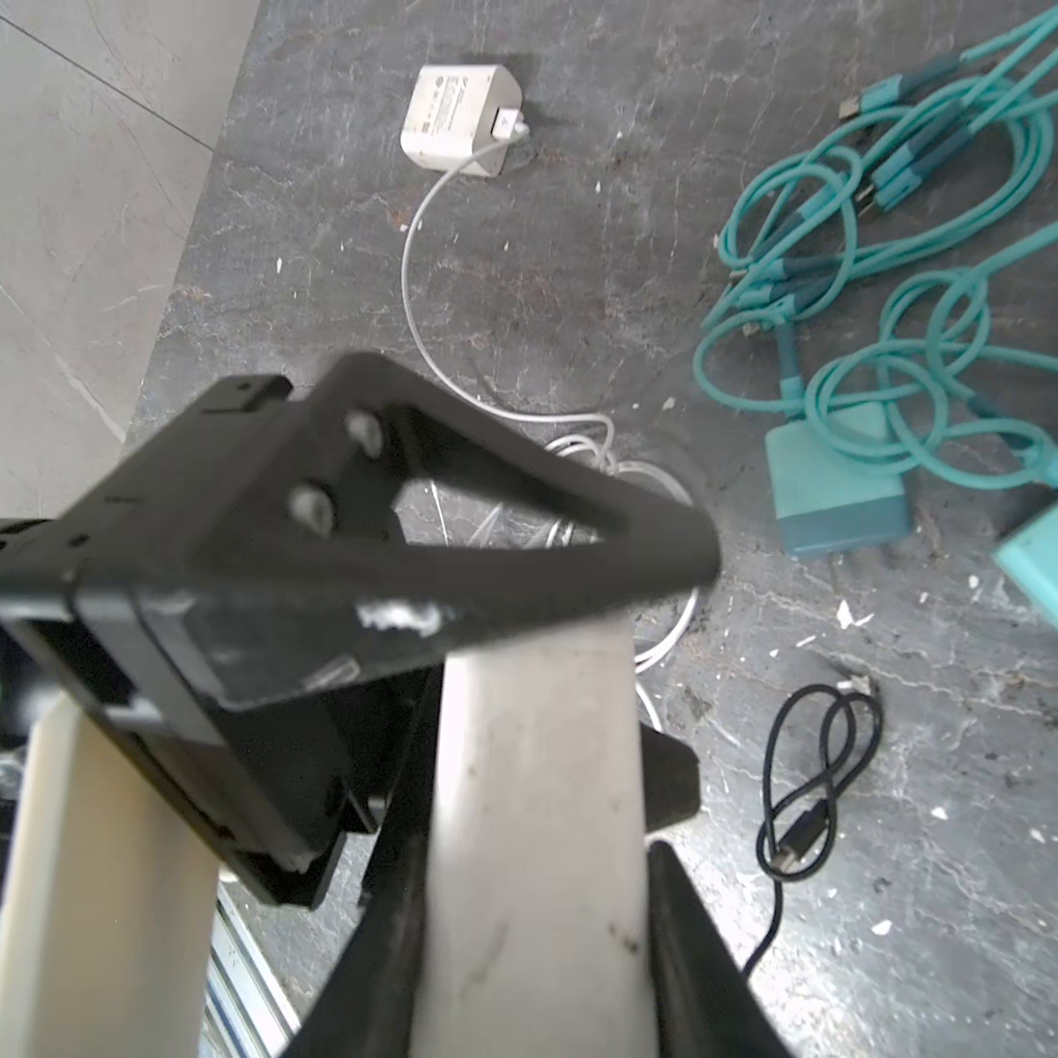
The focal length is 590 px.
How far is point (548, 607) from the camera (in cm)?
8.6
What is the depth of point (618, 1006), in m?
0.071
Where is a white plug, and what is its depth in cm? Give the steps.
Pixel: (464, 108)
Endpoints: (463, 65), (463, 160)
Span in the image = 160 − 65 = 95 px
Actual span ≈ 4.9 cm
Distance from the camera = focal length × actual span / span in the image = 590 × 4.9 / 95 = 30.4 cm
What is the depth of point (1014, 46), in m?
0.209
